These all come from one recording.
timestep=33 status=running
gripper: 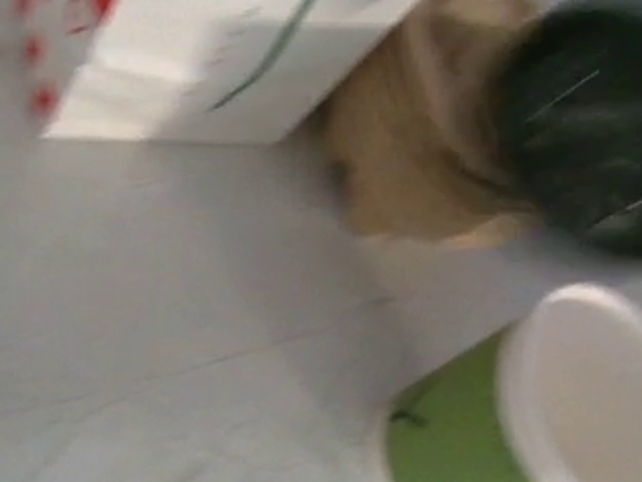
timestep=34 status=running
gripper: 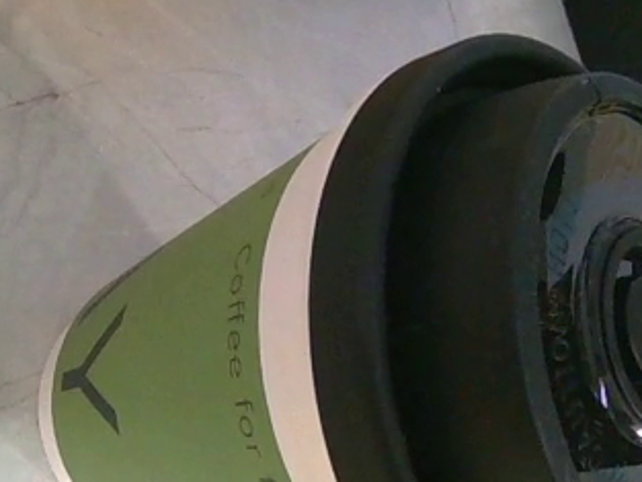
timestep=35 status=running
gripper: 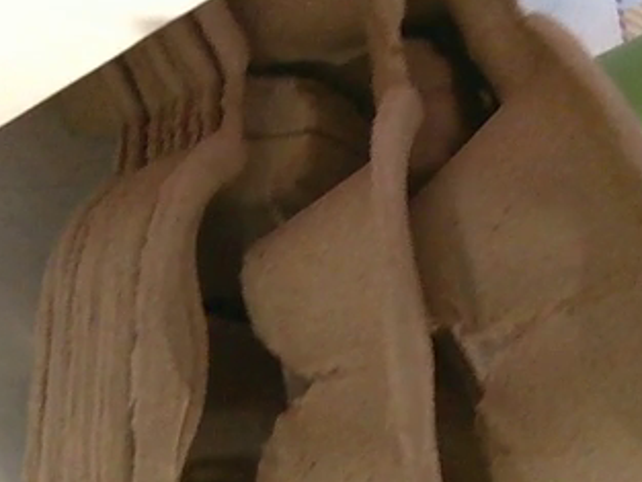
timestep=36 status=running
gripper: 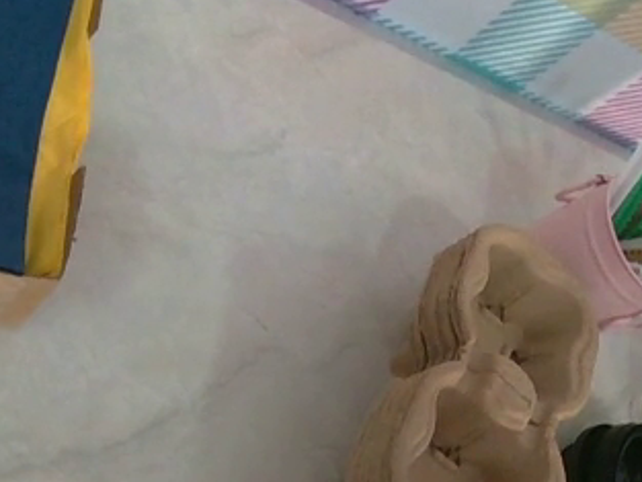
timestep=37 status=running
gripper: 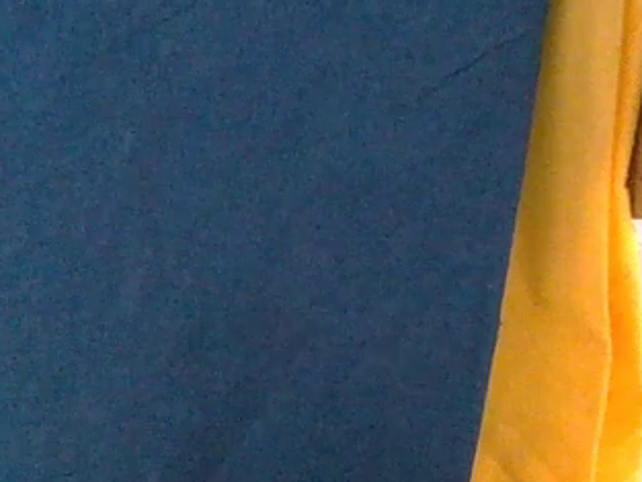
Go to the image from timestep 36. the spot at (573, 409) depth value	44.3 centimetres
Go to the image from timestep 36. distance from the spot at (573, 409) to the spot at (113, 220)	27.0 centimetres
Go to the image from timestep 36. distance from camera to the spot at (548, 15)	67.6 centimetres
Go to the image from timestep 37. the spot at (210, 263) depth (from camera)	9.7 centimetres
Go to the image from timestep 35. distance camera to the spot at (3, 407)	19.4 centimetres
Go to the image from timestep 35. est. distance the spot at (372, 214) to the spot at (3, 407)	11.7 centimetres
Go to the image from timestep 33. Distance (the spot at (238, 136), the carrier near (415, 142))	8.7 centimetres
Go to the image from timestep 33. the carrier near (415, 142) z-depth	32.2 centimetres
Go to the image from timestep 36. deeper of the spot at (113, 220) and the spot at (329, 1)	The spot at (329, 1)
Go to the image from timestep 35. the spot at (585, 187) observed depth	12.1 centimetres
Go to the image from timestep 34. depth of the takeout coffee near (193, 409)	11.6 centimetres
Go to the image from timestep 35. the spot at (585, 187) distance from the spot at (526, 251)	1.3 centimetres
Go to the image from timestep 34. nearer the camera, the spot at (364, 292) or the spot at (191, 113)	The spot at (364, 292)
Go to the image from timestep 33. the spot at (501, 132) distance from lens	32.7 centimetres
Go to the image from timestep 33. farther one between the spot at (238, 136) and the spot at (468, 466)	The spot at (238, 136)
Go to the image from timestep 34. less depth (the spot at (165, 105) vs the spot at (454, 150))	The spot at (454, 150)
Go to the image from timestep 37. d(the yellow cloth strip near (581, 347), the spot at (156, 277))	5.0 centimetres
